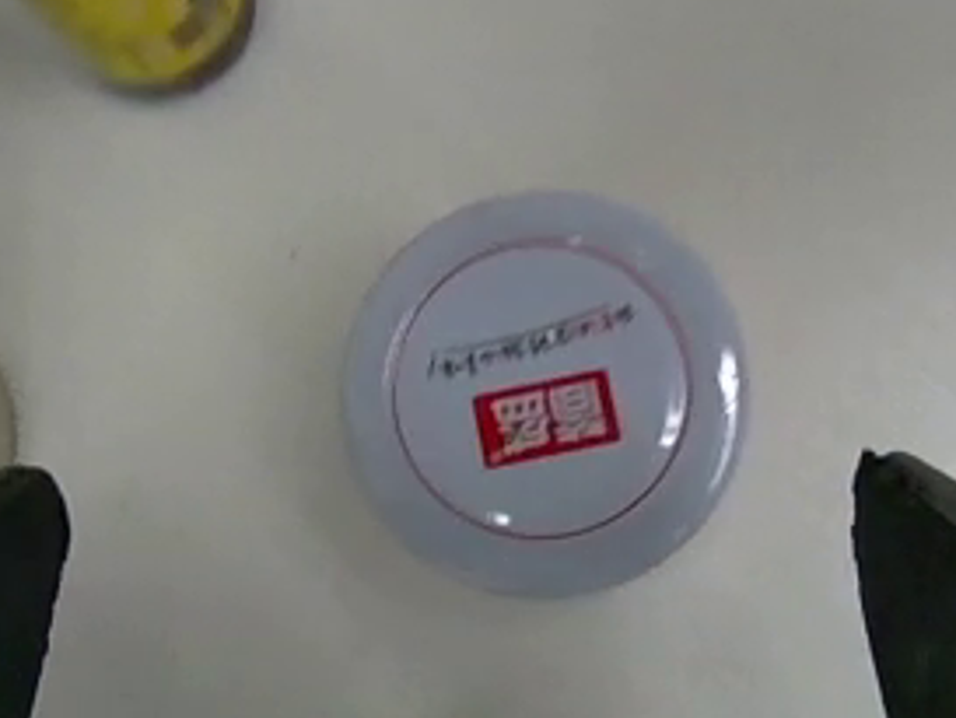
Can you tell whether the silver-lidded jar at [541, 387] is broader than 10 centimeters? no
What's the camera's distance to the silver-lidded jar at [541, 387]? 8.1 inches
